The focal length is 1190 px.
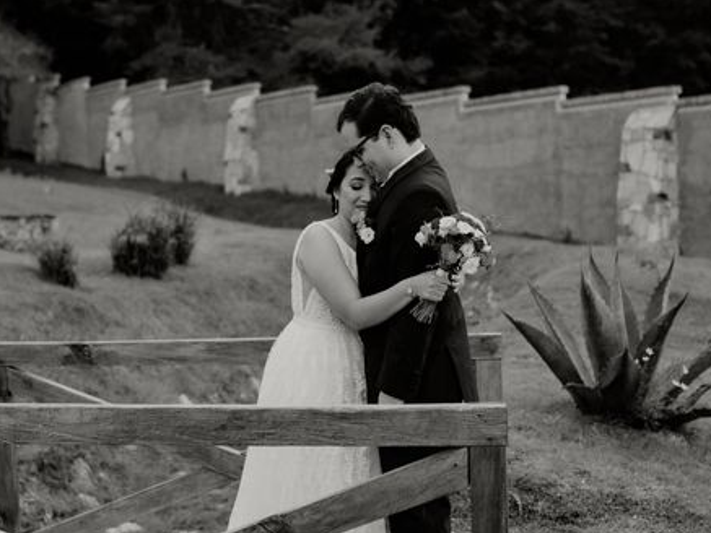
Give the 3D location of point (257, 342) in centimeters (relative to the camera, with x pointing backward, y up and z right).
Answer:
(-500, -32, -41)

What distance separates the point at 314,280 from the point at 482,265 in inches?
24.3

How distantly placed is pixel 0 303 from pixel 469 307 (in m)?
6.47

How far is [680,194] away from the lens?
19221 millimetres

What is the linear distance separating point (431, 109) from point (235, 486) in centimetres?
1522

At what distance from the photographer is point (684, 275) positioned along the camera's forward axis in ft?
49.9

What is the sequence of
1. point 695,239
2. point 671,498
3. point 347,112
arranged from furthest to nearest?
point 695,239, point 671,498, point 347,112

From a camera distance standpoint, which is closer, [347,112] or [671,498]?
[347,112]

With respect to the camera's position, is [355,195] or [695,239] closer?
[355,195]

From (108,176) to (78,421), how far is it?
1170 inches

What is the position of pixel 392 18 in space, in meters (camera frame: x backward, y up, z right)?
(-36.72, 7.61, 1.15)

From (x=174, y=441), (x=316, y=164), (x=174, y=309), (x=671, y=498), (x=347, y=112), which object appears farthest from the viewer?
(x=316, y=164)

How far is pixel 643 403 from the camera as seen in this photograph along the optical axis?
27.4 ft

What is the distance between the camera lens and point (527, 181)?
2126 centimetres

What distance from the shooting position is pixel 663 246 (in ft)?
61.9

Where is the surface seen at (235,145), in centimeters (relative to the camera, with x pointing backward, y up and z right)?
(-2799, 285, -283)

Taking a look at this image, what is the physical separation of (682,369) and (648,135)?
1127cm

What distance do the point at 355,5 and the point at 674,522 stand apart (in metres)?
29.1

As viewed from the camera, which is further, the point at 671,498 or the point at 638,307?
the point at 638,307

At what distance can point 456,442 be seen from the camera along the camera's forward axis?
128 inches

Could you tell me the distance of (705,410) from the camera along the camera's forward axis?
8056 mm

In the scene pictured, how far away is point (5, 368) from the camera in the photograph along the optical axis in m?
5.12

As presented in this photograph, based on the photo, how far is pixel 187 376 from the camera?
1190 centimetres
